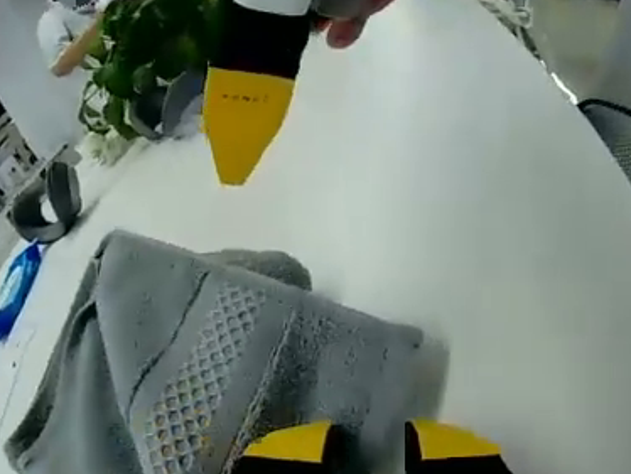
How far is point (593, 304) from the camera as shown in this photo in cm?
11.6

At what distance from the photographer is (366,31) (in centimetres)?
59.1

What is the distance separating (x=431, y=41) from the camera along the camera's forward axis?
430 mm

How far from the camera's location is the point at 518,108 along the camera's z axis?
237 millimetres

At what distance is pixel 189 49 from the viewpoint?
0.483 metres

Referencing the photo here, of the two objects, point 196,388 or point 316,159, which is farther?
point 316,159

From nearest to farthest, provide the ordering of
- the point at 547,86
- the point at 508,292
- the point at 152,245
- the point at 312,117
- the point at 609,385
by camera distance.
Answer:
the point at 609,385
the point at 508,292
the point at 152,245
the point at 547,86
the point at 312,117

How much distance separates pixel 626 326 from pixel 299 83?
0.466 m

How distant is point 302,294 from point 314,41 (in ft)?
2.244

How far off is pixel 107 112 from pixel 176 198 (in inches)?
14.01

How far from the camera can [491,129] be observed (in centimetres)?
23.0

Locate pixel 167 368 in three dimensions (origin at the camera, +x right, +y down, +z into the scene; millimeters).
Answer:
(-59, 48, 124)

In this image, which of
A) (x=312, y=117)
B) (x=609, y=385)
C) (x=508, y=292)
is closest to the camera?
(x=609, y=385)

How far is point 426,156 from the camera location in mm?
234

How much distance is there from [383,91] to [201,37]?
35.7cm

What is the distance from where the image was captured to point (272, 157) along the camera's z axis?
321 millimetres

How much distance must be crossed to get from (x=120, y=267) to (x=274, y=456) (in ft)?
0.419

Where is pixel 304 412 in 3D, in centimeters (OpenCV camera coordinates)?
(-0.6, 6.1, 11.6)

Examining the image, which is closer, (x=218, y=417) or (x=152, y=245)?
(x=218, y=417)

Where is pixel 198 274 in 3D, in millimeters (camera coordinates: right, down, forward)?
(-53, 16, 155)

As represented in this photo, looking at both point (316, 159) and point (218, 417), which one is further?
point (316, 159)

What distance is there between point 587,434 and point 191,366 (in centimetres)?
14.9

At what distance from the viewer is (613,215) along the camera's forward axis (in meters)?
0.140
